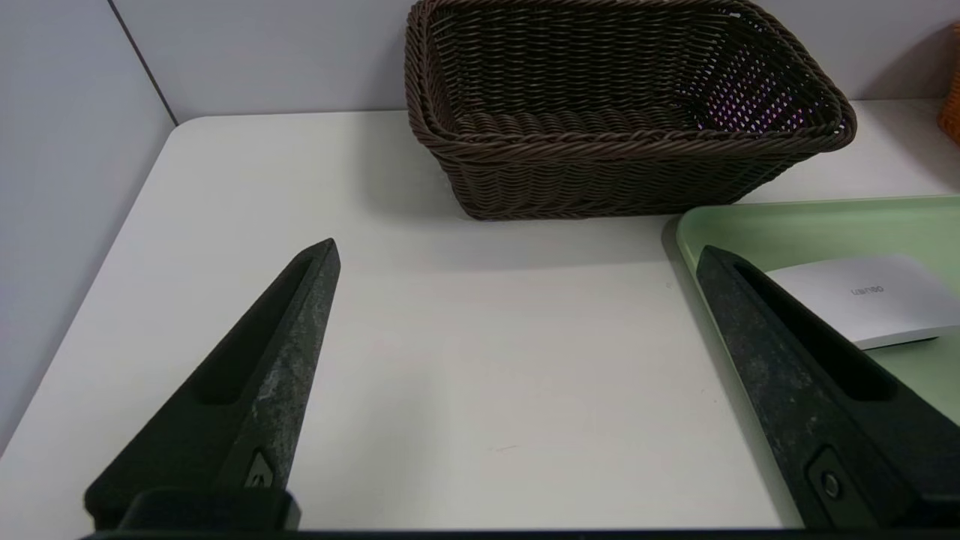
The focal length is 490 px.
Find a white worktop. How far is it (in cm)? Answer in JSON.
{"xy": [480, 361], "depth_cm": 30.7}
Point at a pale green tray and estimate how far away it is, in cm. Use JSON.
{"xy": [810, 224], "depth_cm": 38.7}
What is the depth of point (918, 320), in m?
0.294
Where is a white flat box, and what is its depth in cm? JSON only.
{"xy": [869, 296], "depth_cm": 30.2}
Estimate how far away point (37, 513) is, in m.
0.247
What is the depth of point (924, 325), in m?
0.292
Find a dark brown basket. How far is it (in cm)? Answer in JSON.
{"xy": [622, 157], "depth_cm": 29.8}
